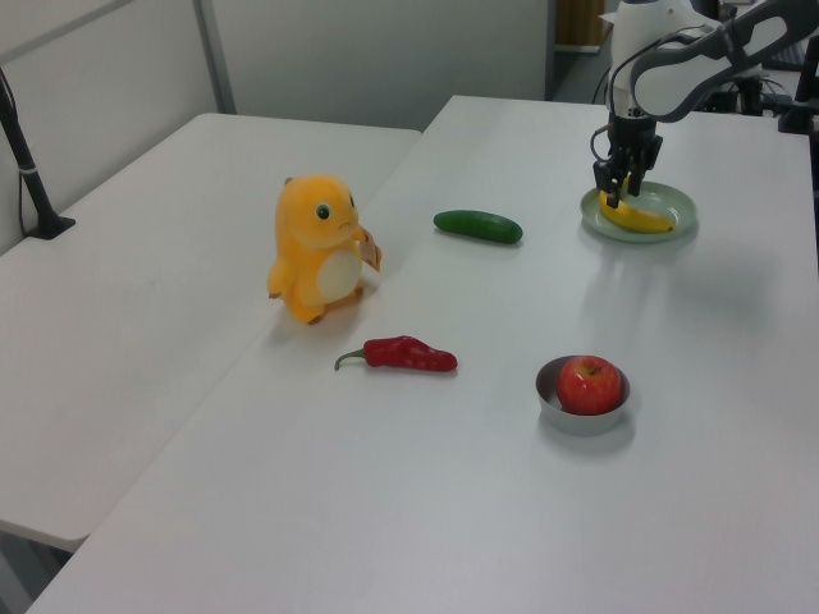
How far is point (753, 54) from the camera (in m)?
0.963
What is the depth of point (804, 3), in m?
0.906
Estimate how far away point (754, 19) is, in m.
0.942
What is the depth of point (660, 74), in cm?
103.6
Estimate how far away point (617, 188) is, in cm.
130.7
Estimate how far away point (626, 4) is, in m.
1.112
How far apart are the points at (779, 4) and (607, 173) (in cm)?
39.0
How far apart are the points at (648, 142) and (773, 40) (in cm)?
31.4
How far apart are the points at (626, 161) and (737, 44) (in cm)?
32.9
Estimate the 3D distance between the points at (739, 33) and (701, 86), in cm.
8.0
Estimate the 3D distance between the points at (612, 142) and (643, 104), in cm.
18.8
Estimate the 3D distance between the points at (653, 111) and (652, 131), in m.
0.173
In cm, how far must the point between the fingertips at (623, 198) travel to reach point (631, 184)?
2.8
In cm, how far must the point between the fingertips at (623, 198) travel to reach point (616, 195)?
4.0
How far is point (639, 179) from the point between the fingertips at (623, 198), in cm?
4.2
